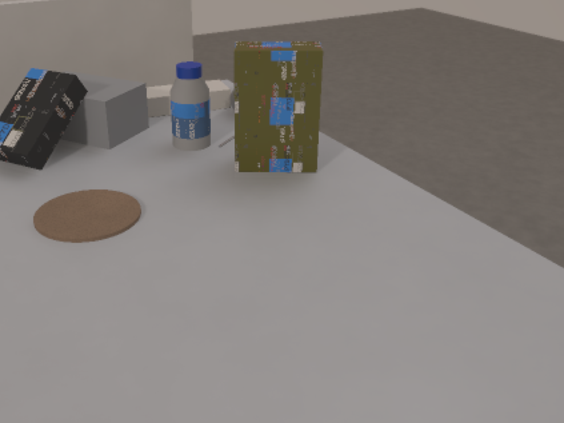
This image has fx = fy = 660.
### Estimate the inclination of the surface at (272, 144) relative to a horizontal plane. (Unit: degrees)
90

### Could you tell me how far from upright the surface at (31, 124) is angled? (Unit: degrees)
55

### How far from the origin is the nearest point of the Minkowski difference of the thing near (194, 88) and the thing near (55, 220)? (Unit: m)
0.132

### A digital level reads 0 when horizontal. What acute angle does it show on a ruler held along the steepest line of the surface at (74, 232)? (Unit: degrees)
2

